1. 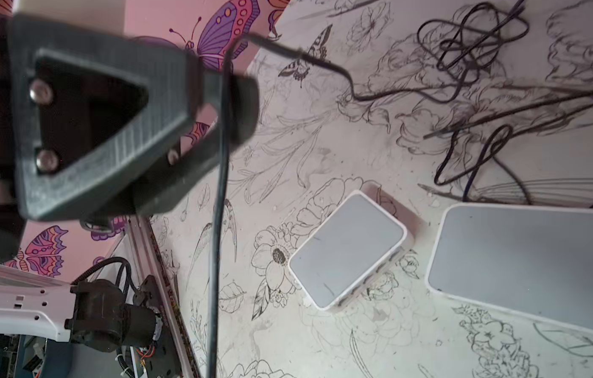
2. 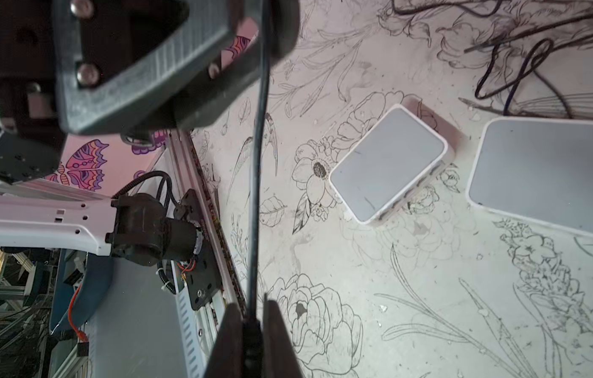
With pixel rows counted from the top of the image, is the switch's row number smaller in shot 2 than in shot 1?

yes

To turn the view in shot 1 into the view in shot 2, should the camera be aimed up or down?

down

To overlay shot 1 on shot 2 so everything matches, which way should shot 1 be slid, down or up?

up

